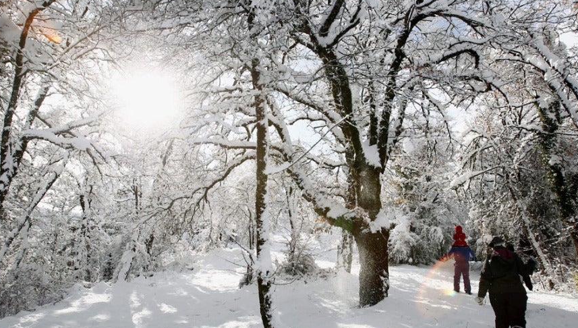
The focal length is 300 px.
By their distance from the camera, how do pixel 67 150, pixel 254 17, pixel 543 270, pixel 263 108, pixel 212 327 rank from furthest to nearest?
pixel 543 270 > pixel 67 150 > pixel 212 327 > pixel 263 108 > pixel 254 17

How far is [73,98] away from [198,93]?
13.3 feet

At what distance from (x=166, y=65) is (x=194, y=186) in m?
3.17

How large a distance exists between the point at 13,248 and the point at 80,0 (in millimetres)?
16783

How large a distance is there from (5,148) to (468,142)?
10324 millimetres

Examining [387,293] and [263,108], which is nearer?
[263,108]

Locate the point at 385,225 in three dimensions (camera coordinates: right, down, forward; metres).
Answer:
(2.10, 1.36, 6.78)

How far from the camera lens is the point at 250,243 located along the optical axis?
14.3m

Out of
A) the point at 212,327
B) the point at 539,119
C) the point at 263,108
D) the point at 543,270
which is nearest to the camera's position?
the point at 263,108

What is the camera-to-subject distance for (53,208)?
1803 centimetres

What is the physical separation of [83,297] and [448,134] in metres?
11.7

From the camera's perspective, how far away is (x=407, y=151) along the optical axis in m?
8.61

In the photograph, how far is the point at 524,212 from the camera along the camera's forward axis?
40.5ft

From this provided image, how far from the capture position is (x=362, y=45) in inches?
244

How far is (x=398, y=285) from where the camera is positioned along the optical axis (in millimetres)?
10848

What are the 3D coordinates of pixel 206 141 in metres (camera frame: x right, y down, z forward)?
(-1.74, -0.47, 6.32)

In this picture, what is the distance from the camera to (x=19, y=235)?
470 inches

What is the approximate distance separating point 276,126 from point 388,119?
2.52 metres

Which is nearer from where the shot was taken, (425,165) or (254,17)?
(254,17)

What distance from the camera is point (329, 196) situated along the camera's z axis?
8.95 meters

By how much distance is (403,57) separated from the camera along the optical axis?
6.47m

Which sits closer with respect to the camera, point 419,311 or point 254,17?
point 254,17

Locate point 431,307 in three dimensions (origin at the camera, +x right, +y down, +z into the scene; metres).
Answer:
(2.89, 2.93, 6.29)
